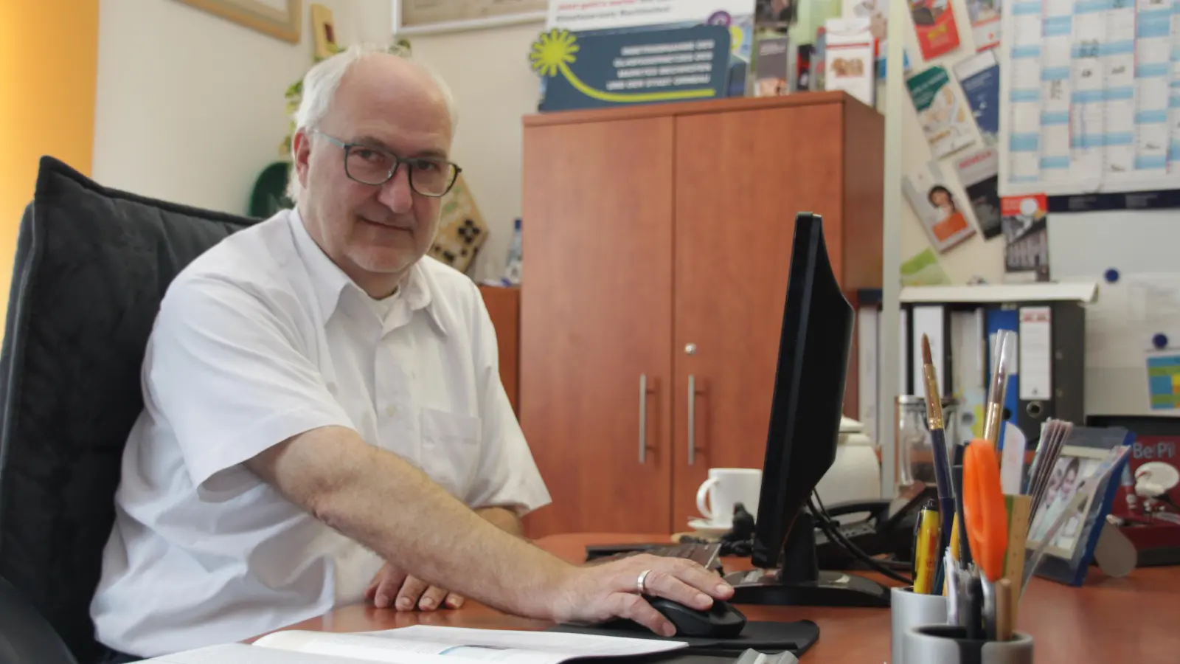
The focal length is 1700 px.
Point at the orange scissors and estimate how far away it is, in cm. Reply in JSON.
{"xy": [984, 508], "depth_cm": 110.0}
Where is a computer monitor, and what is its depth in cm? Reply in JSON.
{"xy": [802, 436], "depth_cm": 155.0}
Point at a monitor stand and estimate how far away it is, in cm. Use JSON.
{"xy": [805, 578], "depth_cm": 170.1}
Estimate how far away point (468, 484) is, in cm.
231.7
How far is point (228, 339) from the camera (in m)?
1.915
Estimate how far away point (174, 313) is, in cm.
193.8
